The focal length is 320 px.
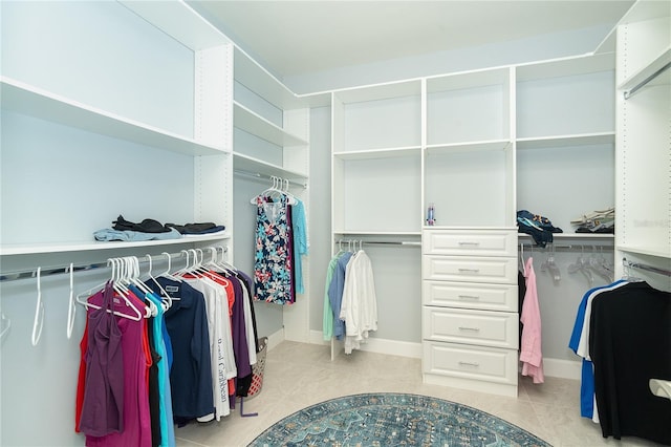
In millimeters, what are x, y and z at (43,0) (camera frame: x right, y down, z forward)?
(-1321, -1008, 1432)

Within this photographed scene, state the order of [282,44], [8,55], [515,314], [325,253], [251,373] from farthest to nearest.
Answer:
[325,253] → [282,44] → [515,314] → [251,373] → [8,55]

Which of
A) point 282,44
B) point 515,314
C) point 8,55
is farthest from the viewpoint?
point 282,44

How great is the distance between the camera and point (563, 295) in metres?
2.70

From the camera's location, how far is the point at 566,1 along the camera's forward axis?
7.56 ft

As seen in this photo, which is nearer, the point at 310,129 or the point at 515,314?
the point at 515,314

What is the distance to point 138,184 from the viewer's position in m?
1.85

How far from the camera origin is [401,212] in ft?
10.3

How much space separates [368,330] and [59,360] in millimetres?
2141

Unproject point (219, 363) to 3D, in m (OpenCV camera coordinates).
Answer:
(-0.64, 0.77, 1.74)

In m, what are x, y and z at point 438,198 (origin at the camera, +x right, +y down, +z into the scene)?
(0.98, -0.23, 3.01)

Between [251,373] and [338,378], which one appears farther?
[338,378]

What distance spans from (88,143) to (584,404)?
10.5 ft

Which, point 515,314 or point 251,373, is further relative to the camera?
point 515,314

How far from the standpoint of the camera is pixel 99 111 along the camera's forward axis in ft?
4.35

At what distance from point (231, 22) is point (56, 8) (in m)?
1.33

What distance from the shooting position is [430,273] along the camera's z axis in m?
2.53

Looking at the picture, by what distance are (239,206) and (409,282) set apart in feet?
5.79

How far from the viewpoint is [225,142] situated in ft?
6.93

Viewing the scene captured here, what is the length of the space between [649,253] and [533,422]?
4.08 feet

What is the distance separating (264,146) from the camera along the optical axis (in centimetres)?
311

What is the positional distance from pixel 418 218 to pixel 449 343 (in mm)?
1158

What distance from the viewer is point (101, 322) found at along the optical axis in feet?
4.58
